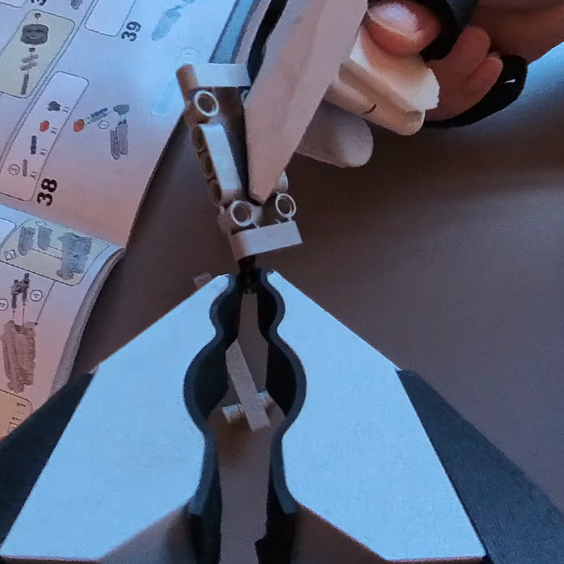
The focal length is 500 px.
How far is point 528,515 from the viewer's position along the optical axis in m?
0.07

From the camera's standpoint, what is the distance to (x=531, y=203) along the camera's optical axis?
25.6 centimetres

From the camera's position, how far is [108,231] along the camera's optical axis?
8.99 inches

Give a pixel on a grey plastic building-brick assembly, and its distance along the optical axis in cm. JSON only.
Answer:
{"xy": [232, 166], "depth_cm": 14.4}

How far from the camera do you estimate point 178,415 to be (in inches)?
3.28

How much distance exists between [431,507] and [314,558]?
1.8 centimetres

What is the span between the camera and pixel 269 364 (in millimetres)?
106

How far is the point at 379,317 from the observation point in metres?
0.23

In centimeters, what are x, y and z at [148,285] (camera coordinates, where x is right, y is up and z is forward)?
(-6.1, -0.3, 22.5)

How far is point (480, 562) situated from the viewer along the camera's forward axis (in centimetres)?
6.3

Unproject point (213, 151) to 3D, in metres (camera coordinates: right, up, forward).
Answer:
(-0.020, 0.035, 0.141)

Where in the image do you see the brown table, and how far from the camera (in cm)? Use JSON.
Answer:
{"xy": [560, 308], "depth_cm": 23.9}

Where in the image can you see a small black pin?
[247,268]

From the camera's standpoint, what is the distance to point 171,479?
71 mm
